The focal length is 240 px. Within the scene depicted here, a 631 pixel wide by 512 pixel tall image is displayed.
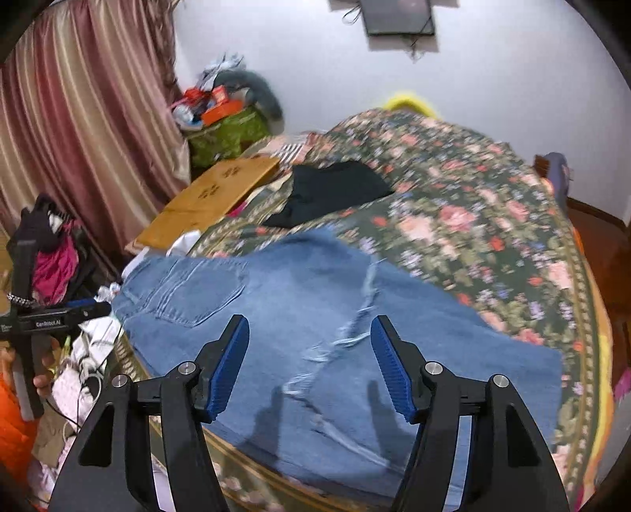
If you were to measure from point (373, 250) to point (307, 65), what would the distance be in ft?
5.162

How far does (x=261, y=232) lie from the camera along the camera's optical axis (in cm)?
47.4

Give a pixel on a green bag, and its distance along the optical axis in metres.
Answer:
(225, 134), 1.349 metres

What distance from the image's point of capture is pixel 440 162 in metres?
0.533

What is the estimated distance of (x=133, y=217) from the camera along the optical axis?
1.263 m

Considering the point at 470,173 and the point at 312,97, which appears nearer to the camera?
the point at 470,173

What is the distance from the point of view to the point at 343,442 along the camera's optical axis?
0.134 metres

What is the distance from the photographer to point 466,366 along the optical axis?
169 mm

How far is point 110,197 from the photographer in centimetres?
109.5

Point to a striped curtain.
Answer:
(79, 118)

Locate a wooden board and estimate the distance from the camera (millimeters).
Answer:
[213, 197], 730 millimeters

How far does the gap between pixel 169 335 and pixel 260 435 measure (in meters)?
0.157

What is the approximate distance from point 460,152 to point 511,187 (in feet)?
0.683

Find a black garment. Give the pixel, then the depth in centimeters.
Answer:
(335,189), 54.2 centimeters

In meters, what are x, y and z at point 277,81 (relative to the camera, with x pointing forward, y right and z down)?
(1.376, -0.227, -1.276)

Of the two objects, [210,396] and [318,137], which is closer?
[210,396]

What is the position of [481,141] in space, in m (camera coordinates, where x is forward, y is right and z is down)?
(0.526, 0.514, -0.358)

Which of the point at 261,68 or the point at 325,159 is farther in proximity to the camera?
the point at 261,68

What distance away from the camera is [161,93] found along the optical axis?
4.059 feet

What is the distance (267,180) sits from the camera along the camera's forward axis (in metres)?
0.826

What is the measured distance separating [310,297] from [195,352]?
4.88 inches

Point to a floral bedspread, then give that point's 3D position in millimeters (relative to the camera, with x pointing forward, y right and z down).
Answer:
(473, 189), at (388, 327, -142)
